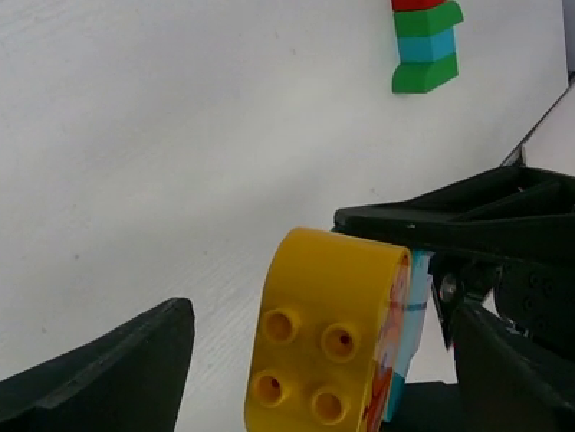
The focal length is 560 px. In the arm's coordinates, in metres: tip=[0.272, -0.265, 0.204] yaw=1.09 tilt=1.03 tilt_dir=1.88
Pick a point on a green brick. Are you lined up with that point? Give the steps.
Green brick: pixel (411, 23)
Where the gripper would land if it went straight down: (319, 312)
Gap right in the picture ≈ 0.266 m
Gap up in the picture ≈ 0.117 m
Picture right, in the arm's axes = (cos(yaw), sin(yaw)) = (cos(1.09), sin(1.09)) = (0.462, 0.887)
Picture up, in the arm's axes = (-sin(yaw), cos(yaw)) = (-0.887, 0.462)
Move = gap right · picture right + gap up · picture up = 0.266 · (0.462, 0.887) + 0.117 · (-0.887, 0.462) = (0.019, 0.290) m
Target = tip + move = (0.272, -0.265) + (0.019, 0.290) = (0.291, 0.025) m
Length of the move = √(0.019² + 0.290²) = 0.291 m
Lined up (within 0.02 m)? 0.291 ≥ 0.02, so no
